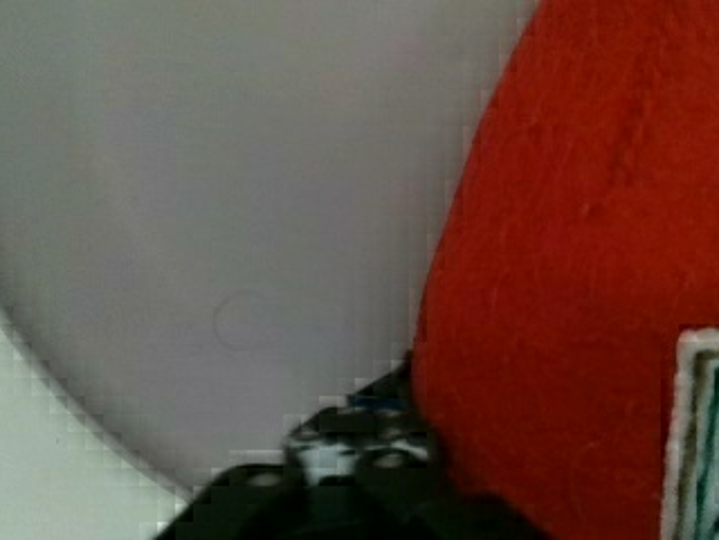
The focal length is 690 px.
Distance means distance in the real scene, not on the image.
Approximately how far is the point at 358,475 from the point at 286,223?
0.07 m

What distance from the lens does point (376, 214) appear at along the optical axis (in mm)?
166

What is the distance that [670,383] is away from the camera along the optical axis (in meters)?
0.13

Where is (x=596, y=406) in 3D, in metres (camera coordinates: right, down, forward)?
(0.045, 0.026, 0.129)

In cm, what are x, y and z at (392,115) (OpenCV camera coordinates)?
(0.8, -3.6, 16.1)

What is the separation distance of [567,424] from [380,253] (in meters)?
0.06

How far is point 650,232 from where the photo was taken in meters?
0.13

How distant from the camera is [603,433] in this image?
12.8 cm

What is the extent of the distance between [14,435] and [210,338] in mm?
55

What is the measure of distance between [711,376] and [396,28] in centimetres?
9.7

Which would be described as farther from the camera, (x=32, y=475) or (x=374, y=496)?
(x=32, y=475)

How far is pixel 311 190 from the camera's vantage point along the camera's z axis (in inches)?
6.38

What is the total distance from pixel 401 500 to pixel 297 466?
0.79 inches

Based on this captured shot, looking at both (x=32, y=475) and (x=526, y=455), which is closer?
(x=526, y=455)

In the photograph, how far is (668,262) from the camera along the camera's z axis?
0.12m

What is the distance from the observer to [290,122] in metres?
0.16

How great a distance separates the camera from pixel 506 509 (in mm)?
87

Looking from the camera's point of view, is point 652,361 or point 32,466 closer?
point 652,361

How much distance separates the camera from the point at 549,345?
0.13 meters

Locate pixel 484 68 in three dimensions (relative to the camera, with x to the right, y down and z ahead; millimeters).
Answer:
(29, -47, 160)
